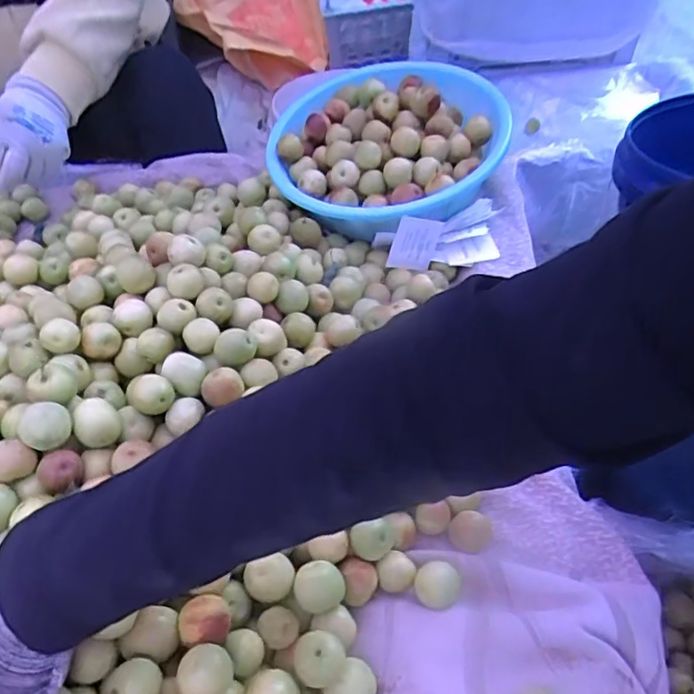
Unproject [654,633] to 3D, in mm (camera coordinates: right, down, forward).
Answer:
(209, 195, 403)

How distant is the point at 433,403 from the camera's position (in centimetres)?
23.1

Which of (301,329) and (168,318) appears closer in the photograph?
(168,318)

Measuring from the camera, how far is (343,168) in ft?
2.160

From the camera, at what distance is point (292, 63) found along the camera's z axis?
1.837 metres

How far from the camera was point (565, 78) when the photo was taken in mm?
1439

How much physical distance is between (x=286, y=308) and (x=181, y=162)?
387 millimetres

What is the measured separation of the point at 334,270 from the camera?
608 mm

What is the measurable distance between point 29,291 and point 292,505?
0.431 meters

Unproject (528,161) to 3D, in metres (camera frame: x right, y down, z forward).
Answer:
(0.369, -0.377, 1.203)

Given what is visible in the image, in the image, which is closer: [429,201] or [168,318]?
[168,318]

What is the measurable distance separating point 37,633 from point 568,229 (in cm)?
119.7

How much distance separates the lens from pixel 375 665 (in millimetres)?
382

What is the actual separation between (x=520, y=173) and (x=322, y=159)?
2.031 ft

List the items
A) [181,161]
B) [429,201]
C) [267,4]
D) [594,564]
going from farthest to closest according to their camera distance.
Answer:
[267,4] → [181,161] → [429,201] → [594,564]

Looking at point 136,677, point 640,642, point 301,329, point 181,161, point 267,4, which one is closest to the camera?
point 136,677

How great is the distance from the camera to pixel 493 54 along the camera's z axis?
1390 millimetres

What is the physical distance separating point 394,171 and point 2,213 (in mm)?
522

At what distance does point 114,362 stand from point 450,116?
522 mm

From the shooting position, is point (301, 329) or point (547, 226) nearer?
point (301, 329)

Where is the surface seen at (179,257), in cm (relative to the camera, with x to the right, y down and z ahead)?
(-14.3, -7.6, 50.5)

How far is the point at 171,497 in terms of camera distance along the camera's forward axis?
0.252 meters

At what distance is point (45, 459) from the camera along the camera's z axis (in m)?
0.397
